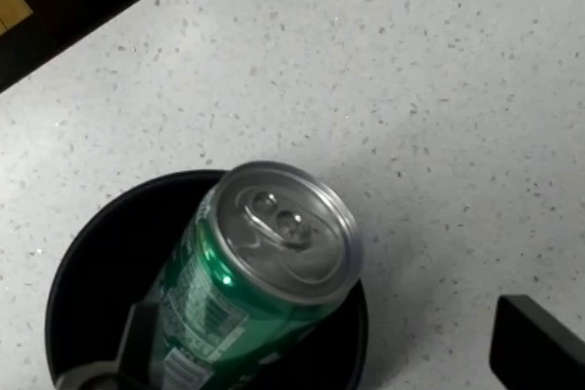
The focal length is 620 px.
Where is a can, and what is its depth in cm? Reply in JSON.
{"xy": [261, 271], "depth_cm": 17.2}
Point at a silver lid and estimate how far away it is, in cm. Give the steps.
Position in the image: (284, 224)
Edges: (218, 183), (356, 281)
Size in pixels = √((356 - 218)² + (281 - 183)²) = 169 px
Physical size ≈ 5.0 cm
Depth = focal length × physical size / size in pixels = 620 × 5.0 / 169 = 18.3 cm
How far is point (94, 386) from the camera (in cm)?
11.6
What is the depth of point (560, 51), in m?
0.30
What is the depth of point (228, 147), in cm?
29.3
